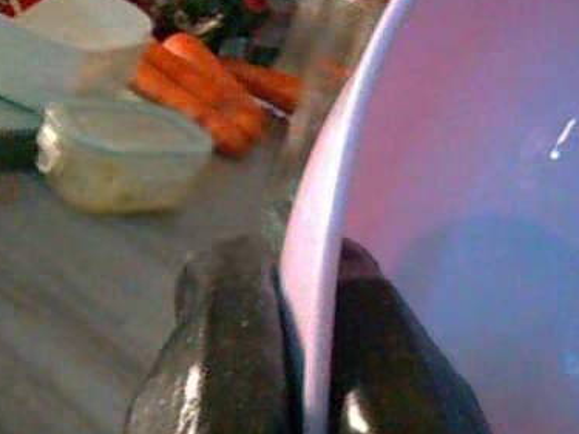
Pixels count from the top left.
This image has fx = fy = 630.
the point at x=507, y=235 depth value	14.1 cm
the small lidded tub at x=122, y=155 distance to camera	30.1 cm
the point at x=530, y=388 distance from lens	14.0 cm
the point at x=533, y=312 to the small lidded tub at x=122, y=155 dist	21.6 cm
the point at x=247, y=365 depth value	6.1 cm
